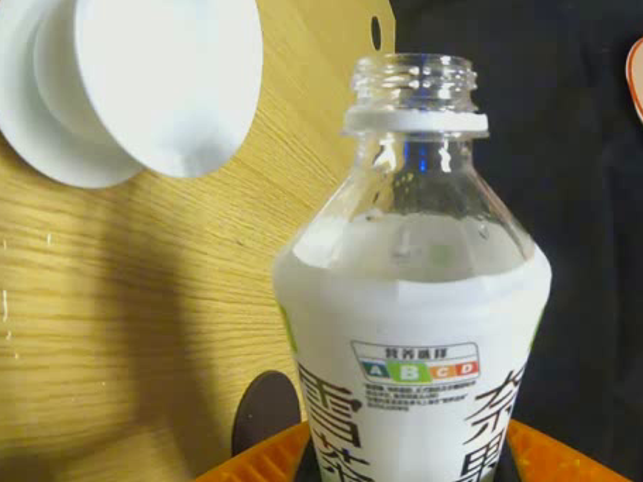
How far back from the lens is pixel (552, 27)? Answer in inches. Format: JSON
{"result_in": 20.7}
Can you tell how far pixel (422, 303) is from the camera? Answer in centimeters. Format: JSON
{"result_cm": 6.6}
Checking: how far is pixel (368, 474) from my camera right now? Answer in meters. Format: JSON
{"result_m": 0.088}
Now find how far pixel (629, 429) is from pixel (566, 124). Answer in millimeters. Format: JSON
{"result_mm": 437}
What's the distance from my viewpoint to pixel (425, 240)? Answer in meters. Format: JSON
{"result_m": 0.073}
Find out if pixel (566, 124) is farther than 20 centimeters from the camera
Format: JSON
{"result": true}
